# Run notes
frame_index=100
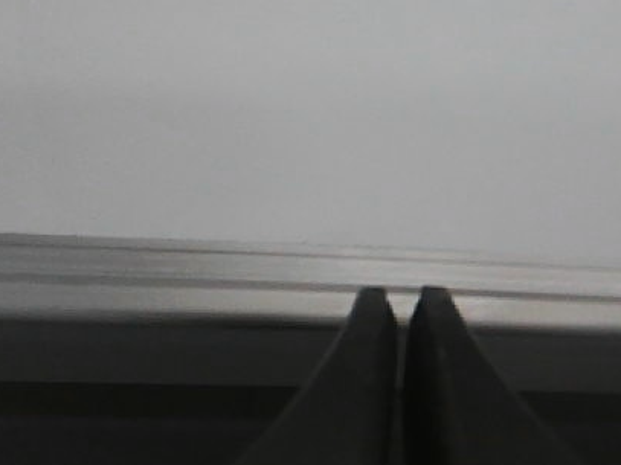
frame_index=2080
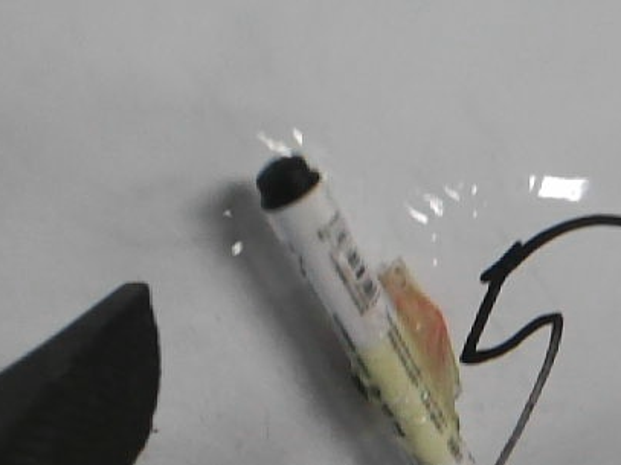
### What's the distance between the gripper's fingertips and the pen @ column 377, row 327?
Around 7.9 centimetres to the pen @ column 377, row 327.

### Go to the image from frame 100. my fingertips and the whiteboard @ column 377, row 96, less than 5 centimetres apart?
No.

